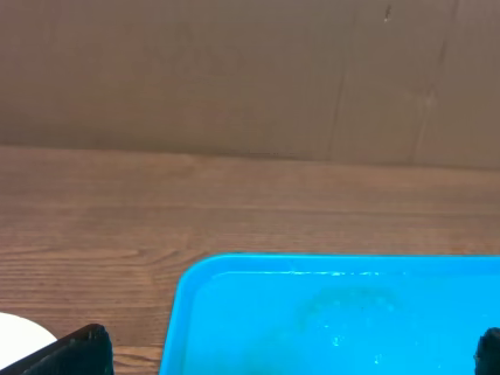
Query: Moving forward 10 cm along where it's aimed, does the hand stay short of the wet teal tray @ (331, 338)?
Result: Yes.
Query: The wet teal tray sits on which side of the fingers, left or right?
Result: Right.
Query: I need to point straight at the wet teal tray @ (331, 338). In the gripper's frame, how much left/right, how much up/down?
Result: Right: 3.0 cm and down: 15.5 cm.
